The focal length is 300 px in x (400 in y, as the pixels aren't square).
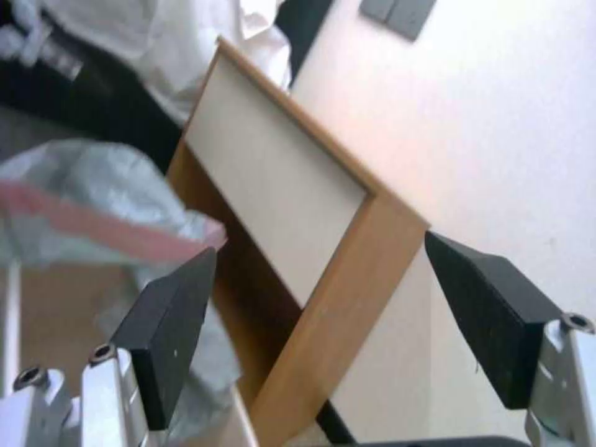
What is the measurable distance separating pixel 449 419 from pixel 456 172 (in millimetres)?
369

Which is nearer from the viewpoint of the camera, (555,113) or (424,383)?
(555,113)

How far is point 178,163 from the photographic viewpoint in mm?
623

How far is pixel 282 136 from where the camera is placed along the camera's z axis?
459 mm

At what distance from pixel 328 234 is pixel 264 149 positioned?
154mm

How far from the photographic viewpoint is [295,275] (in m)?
0.43

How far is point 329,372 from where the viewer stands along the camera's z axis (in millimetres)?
623

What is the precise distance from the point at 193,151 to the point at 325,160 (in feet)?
1.01

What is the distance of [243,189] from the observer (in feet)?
1.64

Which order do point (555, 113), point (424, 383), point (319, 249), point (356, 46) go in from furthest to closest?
point (356, 46) > point (424, 383) > point (555, 113) > point (319, 249)

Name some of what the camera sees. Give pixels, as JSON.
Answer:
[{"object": "bag", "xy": [106, 205]}]

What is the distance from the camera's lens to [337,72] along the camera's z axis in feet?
2.69

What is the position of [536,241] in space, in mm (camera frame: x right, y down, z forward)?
(419, 22, 525)

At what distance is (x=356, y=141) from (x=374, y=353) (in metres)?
0.39

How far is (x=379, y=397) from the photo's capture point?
26.71 inches

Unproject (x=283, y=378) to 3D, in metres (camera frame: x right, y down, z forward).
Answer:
(-0.023, 0.177, 0.466)

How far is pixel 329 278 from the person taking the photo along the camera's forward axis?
0.41 metres

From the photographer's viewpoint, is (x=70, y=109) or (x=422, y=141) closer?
(x=70, y=109)
